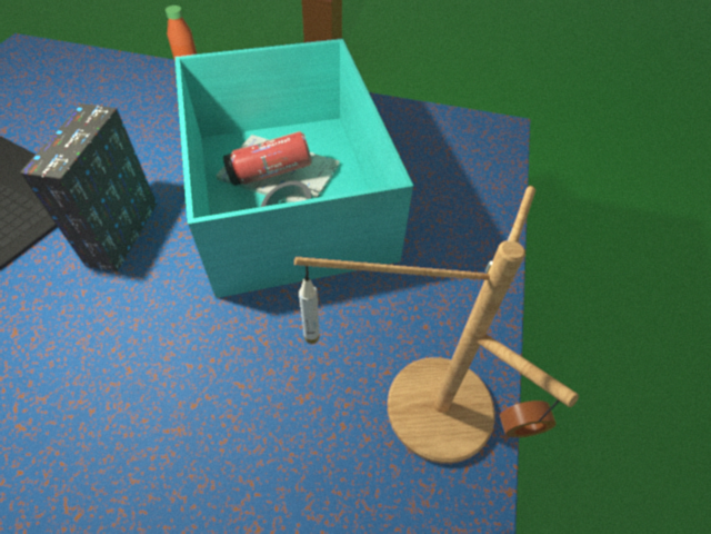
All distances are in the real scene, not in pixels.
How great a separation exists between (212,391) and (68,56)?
95.8 centimetres

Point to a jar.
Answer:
(268, 159)

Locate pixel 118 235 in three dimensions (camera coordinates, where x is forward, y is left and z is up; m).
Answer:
(0.749, 0.371, 0.049)

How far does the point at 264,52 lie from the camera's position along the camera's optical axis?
86.3 centimetres

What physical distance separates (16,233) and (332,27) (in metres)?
2.041

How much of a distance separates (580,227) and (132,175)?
1.775 metres

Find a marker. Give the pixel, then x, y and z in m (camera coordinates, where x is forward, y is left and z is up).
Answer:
[309, 312], at (0.405, 0.039, -0.038)

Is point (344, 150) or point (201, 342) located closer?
point (201, 342)

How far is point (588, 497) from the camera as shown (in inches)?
53.48

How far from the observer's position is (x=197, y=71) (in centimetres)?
85.8

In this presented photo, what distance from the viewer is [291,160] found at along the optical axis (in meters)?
0.836

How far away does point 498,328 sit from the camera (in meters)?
0.721

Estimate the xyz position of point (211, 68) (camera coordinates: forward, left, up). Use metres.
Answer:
(0.860, 0.258, 0.356)

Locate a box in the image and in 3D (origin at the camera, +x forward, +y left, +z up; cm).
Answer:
(93,186), at (67.3, 36.7, 11.3)

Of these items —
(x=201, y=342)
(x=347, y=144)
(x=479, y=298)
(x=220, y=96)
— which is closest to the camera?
(x=479, y=298)

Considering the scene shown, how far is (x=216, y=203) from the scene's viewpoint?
0.857 m

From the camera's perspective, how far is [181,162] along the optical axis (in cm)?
92.2

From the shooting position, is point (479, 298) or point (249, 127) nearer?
point (479, 298)

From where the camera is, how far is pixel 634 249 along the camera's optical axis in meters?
1.922

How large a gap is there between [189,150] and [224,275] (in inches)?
7.63
